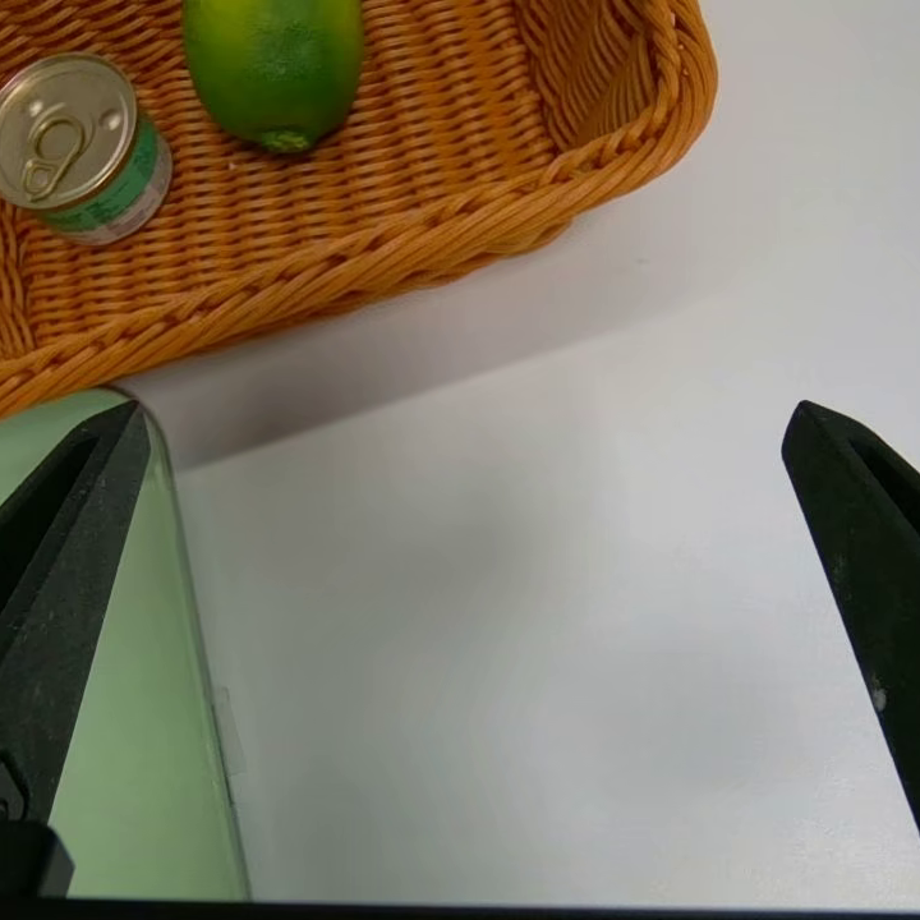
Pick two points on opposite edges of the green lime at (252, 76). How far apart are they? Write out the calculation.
Actual size ≈ 5.9 cm
Endpoints: (192, 76), (359, 76)
Apparent size = 359 − 192 = 167 px
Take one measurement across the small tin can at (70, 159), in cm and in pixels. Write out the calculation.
Actual size ≈ 6.2 cm
Endpoints: (35, 215), (123, 77)
Apparent size = √((123 − 35)² + (215 − 77)²) = 164 px
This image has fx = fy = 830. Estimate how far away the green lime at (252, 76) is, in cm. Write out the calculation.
Distance from the camera = focal length × actual size / apparent size = 830 × 5.9 / 167 = 29.3 cm
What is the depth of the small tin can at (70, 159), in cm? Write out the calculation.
Distance from the camera = focal length × actual size / apparent size = 830 × 6.2 / 164 = 31.4 cm
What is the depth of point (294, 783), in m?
0.293
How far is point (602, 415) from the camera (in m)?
0.298
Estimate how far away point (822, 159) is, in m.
0.301
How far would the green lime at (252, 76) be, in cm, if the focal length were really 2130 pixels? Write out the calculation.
Distance from the camera = focal length × actual size / apparent size = 2130 × 5.9 / 167 = 75.3 cm
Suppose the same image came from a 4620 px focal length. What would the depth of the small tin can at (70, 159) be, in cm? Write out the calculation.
Distance from the camera = focal length × actual size / apparent size = 4620 × 6.2 / 164 = 174.7 cm
